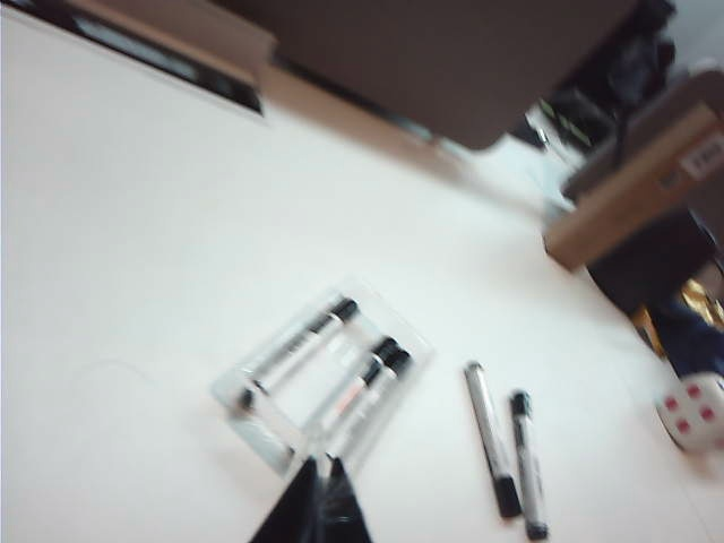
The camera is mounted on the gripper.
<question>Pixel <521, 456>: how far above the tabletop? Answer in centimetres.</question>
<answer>about 0.0cm</answer>
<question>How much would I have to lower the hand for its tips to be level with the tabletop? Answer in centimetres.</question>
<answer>about 20.7cm</answer>
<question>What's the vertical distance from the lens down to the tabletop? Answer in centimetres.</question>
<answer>about 28.9cm</answer>
